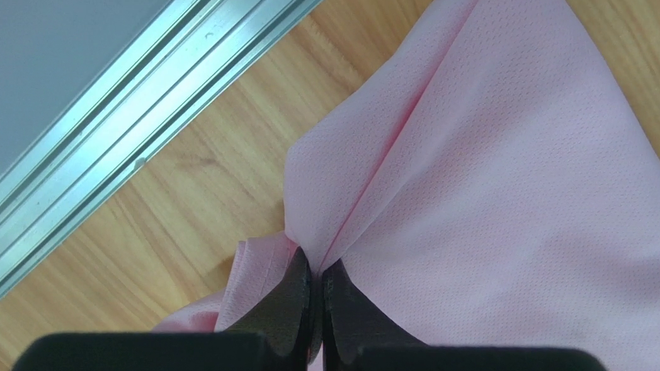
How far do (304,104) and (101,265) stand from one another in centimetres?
12.8

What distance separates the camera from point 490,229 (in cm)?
16.8

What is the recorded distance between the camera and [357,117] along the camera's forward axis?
0.13 meters

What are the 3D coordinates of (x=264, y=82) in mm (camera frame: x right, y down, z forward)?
(-28, -43, 173)

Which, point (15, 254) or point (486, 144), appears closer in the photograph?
point (486, 144)

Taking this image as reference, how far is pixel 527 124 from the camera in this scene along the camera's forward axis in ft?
0.51

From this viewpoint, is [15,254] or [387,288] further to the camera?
[15,254]

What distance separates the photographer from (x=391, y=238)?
0.16 m

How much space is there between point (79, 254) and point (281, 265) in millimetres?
117

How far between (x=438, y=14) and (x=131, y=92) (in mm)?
130

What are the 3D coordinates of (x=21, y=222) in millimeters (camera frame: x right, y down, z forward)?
(-152, 18, 195)

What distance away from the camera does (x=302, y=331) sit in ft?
0.25

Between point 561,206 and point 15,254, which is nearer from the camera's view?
point 561,206

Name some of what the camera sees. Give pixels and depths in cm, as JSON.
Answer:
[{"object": "pink cloth", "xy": [480, 192], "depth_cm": 16.2}, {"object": "metal rail", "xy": [130, 107], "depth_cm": 18.0}]

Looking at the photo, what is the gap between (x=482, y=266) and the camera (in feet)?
0.56

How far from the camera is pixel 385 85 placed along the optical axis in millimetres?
136

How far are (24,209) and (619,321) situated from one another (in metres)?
0.28

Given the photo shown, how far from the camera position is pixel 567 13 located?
150 mm
